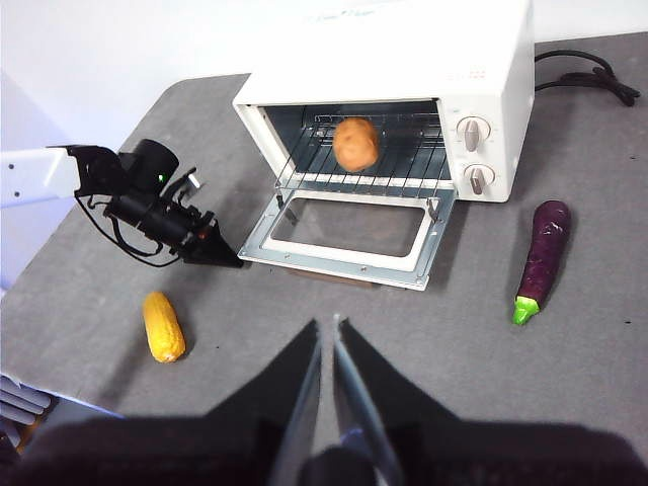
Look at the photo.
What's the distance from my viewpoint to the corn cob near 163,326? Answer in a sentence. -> The corn cob near 163,326 has a depth from the camera of 649 millimeters.
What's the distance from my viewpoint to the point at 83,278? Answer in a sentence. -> The point at 83,278 has a depth from the camera of 816 millimeters.
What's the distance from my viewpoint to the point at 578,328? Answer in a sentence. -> The point at 578,328 has a depth from the camera of 506 millimeters.
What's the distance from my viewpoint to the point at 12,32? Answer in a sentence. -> The point at 12,32 has a depth from the camera of 1174 millimeters.
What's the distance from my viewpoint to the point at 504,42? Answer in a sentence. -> The point at 504,42 has a depth from the camera of 514 millimeters.
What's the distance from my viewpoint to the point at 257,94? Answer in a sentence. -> The point at 257,94 has a depth from the camera of 615 millimeters.
